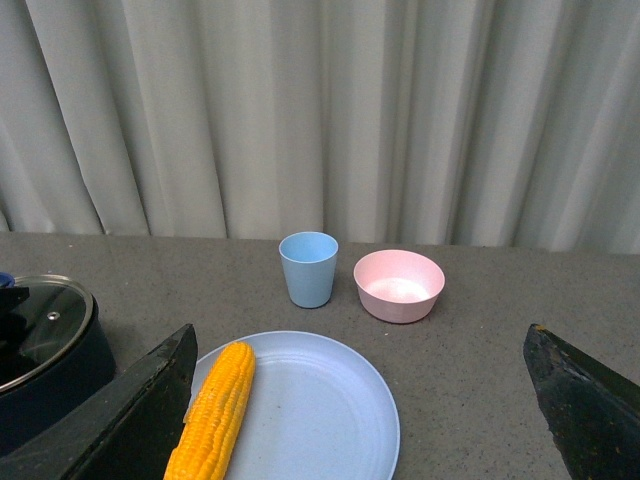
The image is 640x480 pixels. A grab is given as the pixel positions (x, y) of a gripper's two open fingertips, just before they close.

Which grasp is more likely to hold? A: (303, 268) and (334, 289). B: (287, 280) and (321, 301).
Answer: A

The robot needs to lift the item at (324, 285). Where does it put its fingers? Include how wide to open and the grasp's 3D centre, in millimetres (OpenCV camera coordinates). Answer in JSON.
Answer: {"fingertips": [[274, 274], [342, 279]], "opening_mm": 88, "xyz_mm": [-16, 42, 515]}

